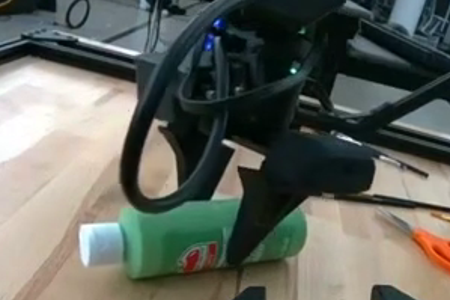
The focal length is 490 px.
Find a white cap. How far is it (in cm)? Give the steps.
Position in the image: (101, 235)
Opposite edges: (80, 244), (122, 244)
Apparent size = 122 - 80 = 42 px
Real size ≈ 2.5 cm
Depth = focal length * real size / apparent size = 490 * 2.5 / 42 = 29.2 cm
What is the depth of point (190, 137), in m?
0.339
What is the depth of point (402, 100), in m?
0.708
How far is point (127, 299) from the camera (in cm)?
31.3
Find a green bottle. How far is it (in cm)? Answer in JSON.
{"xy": [169, 243], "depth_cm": 31.7}
